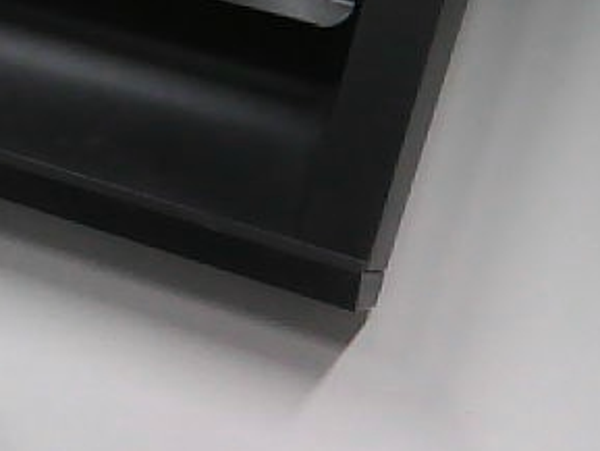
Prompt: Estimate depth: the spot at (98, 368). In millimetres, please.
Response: Somewhere near 559 mm.

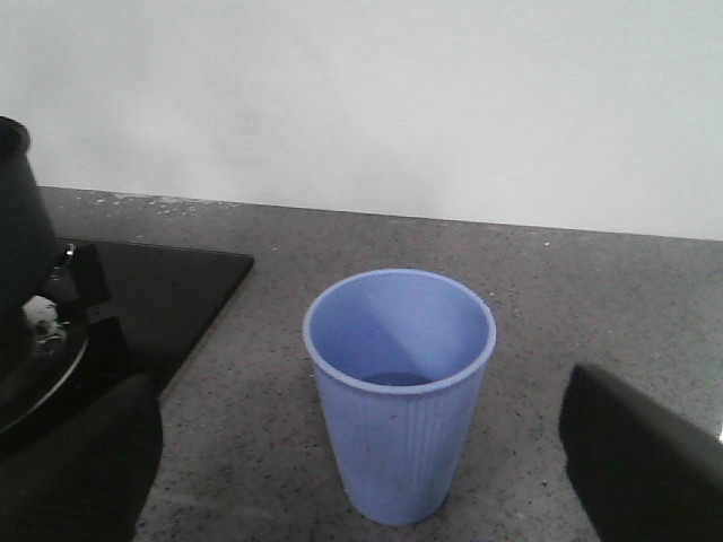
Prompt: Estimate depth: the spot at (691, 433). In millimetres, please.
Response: Somewhere near 86 mm.

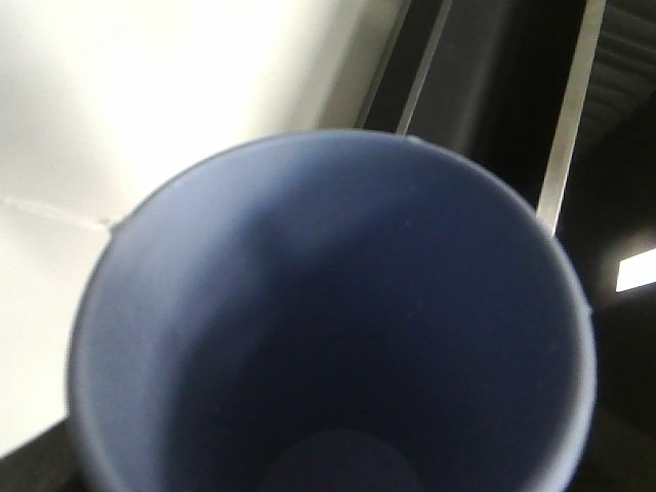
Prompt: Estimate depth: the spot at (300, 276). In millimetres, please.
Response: Somewhere near 134 mm.

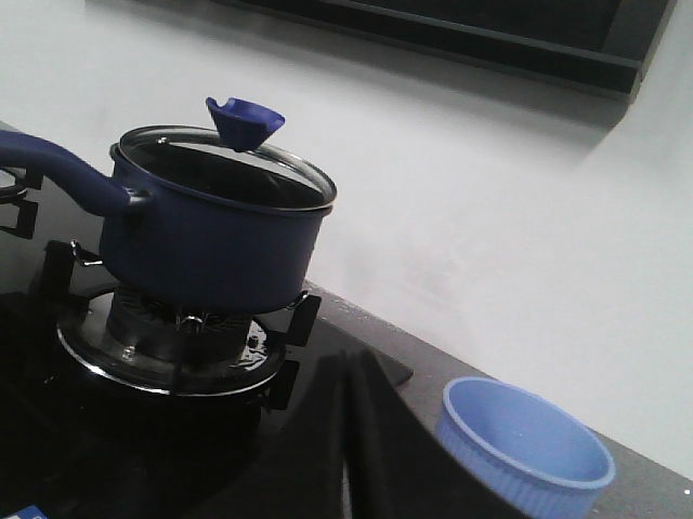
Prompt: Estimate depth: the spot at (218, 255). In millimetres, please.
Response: Somewhere near 348 mm.

